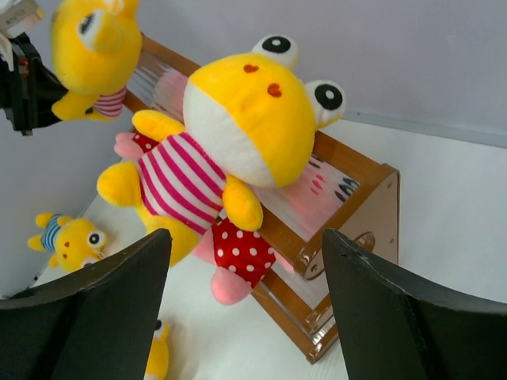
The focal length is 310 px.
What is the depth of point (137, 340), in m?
0.105
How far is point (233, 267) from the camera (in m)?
0.341
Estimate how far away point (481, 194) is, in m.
0.471
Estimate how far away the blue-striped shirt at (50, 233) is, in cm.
72.1
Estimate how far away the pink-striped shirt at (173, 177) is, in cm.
25.1
